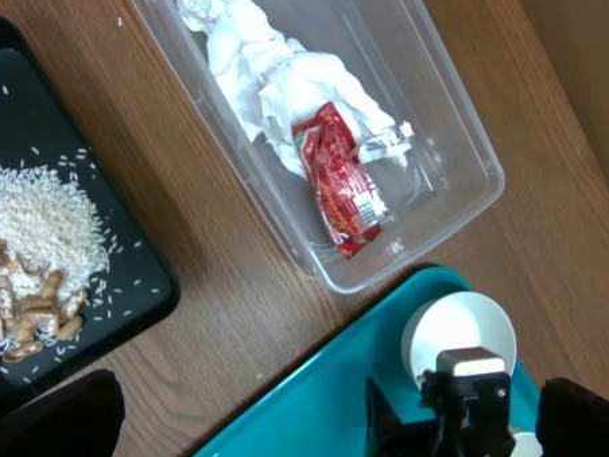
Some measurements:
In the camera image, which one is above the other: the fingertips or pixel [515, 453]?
The fingertips
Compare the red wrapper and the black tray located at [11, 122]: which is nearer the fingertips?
The red wrapper
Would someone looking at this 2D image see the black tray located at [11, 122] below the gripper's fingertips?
No
